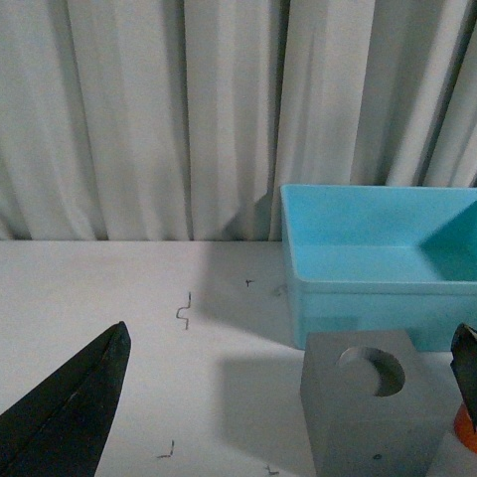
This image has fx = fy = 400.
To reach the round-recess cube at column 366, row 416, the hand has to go right.
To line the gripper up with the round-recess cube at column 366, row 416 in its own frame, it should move 7.1 centimeters to the right and 16.1 centimeters down.
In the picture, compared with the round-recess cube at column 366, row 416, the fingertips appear higher.
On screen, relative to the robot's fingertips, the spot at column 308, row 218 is higher.
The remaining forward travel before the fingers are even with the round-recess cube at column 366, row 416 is 9.2 centimeters.
